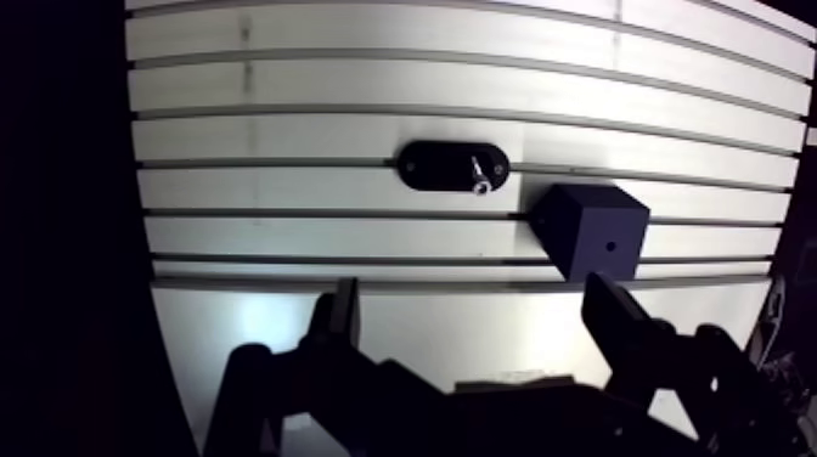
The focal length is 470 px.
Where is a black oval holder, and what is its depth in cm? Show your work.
Location: (454, 167)
Edges: (394, 163), (509, 169)
Size in pixels = sqrt((509 - 394)**2 + (169 - 163)**2) = 115 px
Physical size ~ 10.7 cm
Depth = focal length * physical size / size in pixels = 470 * 10.7 / 115 = 43.7 cm
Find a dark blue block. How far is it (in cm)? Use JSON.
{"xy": [597, 229], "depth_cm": 38.4}
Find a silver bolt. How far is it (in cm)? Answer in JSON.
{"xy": [480, 175], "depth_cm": 39.0}
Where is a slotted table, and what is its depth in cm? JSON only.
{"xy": [305, 135], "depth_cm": 41.1}
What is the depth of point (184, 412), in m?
0.522
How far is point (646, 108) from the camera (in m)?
0.412
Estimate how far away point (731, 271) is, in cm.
49.8
